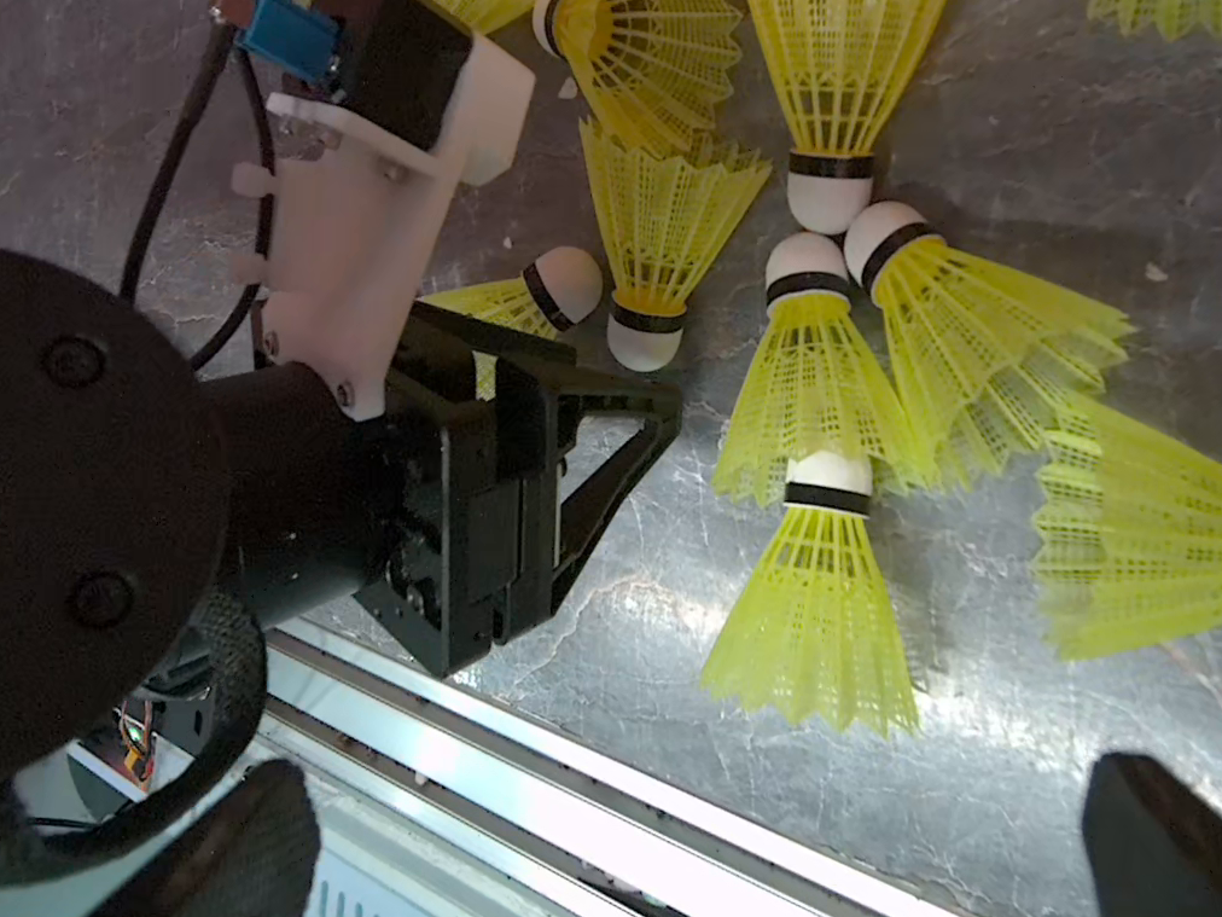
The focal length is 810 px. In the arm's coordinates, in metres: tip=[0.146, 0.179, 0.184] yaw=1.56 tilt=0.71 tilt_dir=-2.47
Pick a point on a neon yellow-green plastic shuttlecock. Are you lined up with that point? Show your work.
Neon yellow-green plastic shuttlecock: pixel (812, 642)
Where the gripper would land, going straight down: (972, 562)
Offset right in the image ~ -0.036 m
Offset up in the image ~ -0.017 m
Image right, in the arm's axes = (cos(yaw), sin(yaw)) = (cos(1.56), sin(1.56)) = (0.011, 1.000)
Image up, in the arm's axes = (-sin(yaw), cos(yaw)) = (-1.000, 0.011)
Move = offset right * image right + offset up * image up = -0.036 * (0.011, 1.000) + (-0.017) * (-1.000, 0.011) = (0.017, -0.036) m
Goal = tip + move = (0.146, 0.179) + (0.017, -0.036) = (0.163, 0.143) m
Length of the move = sqrt(0.017**2 + (-0.036)**2) = 0.040 m
Lined up (within 0.02 m)? 0.040 >= 0.02, so no
